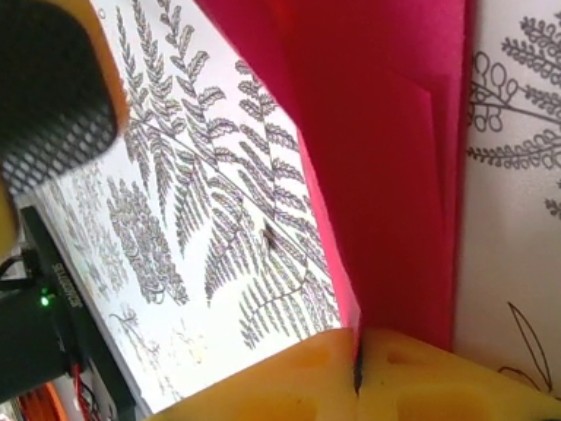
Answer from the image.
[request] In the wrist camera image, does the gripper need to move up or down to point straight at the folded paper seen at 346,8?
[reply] up
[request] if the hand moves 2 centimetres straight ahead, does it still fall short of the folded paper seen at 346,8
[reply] no
